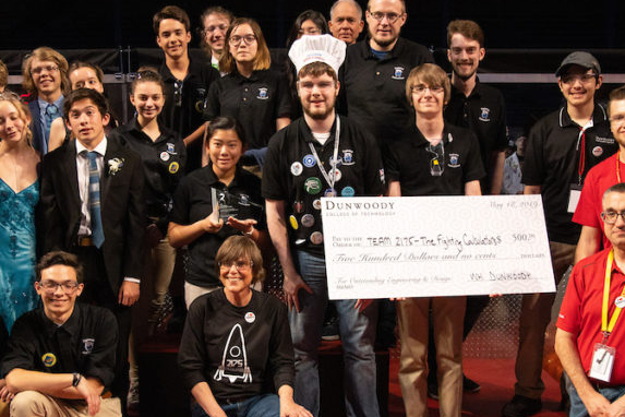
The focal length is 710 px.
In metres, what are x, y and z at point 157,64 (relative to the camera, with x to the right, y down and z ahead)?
(-1.31, -1.20, 6.08)

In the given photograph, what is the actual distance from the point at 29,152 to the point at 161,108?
2.94 ft

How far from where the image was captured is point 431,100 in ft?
13.2

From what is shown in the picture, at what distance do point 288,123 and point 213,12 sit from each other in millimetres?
1104

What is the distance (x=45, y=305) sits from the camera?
12.1ft

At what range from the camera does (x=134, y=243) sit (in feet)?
13.2

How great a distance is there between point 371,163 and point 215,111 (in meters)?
1.23

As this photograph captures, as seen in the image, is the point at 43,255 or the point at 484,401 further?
the point at 484,401

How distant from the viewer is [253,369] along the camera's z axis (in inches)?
151

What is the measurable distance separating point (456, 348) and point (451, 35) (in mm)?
1999

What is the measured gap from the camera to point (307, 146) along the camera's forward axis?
3991mm

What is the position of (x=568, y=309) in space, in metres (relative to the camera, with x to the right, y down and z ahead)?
(1.28, 0.51, 3.56)

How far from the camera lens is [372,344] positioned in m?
4.07

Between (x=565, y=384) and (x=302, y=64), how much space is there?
99.1 inches

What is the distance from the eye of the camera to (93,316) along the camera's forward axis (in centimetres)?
379

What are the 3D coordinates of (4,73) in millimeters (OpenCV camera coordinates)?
(-1902, -829, 4420)

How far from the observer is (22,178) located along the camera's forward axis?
3979mm

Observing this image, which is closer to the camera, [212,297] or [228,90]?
[212,297]

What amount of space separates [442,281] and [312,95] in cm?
125

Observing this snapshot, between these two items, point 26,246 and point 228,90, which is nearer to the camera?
point 26,246

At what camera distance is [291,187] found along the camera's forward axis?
4.02 meters
